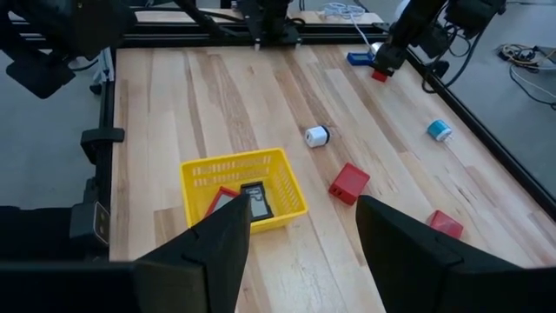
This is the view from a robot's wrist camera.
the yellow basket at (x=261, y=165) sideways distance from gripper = Left 3.8 centimeters
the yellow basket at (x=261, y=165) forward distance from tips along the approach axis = 31.0 centimeters
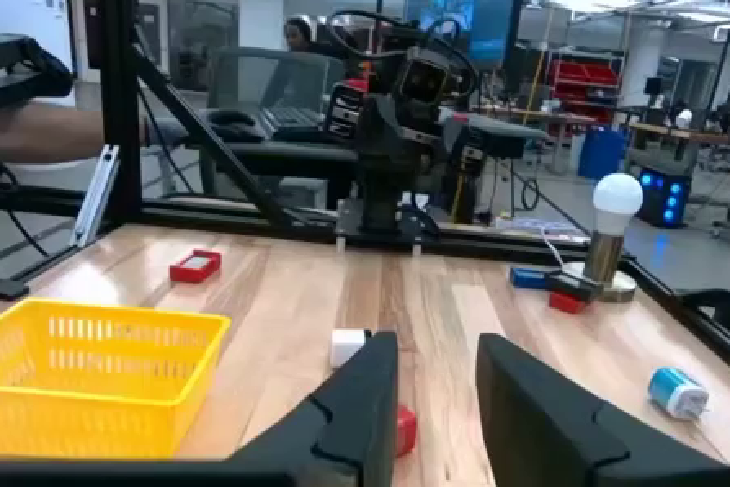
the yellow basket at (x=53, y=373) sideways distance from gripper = Left 26.4 centimeters
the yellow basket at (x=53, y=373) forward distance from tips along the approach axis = 24.3 centimeters
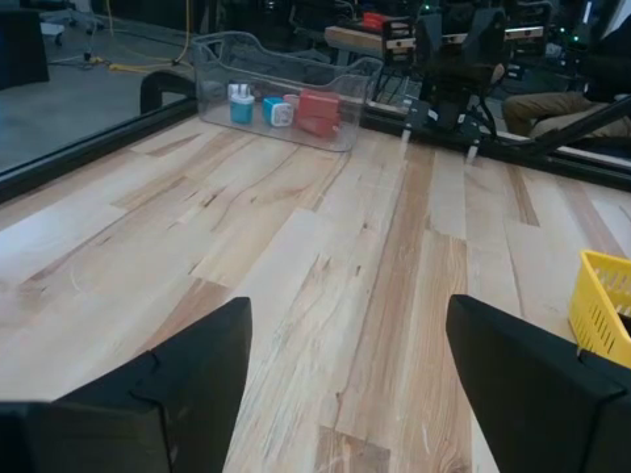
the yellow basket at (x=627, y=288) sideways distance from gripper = Right 23.6 centimeters
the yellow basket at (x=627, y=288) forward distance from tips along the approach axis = 20.7 centimeters
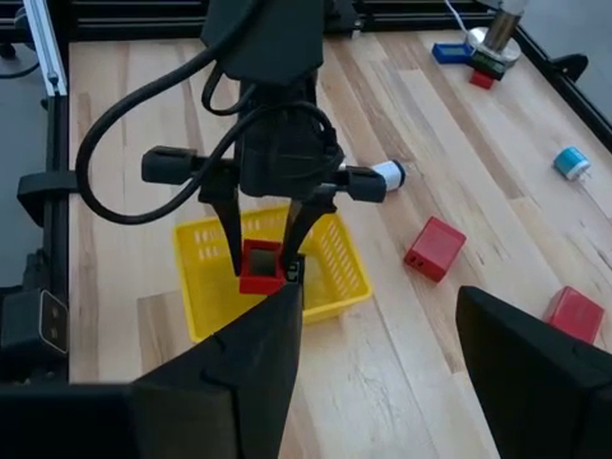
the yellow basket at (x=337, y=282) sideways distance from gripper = Left 1.7 centimeters
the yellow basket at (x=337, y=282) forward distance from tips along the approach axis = 27.1 centimeters
